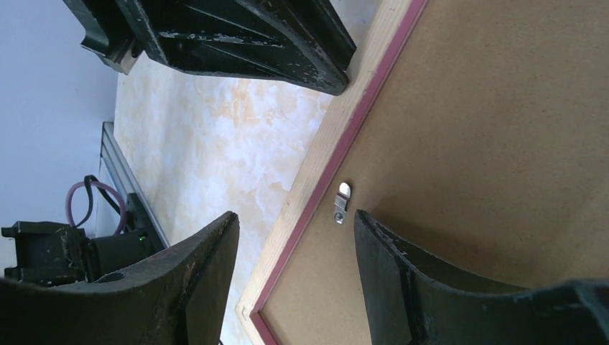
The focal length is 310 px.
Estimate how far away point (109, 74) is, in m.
0.543
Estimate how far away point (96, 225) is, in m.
0.587
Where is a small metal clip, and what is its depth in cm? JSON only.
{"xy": [341, 199], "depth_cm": 16.1}
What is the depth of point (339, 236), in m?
0.167
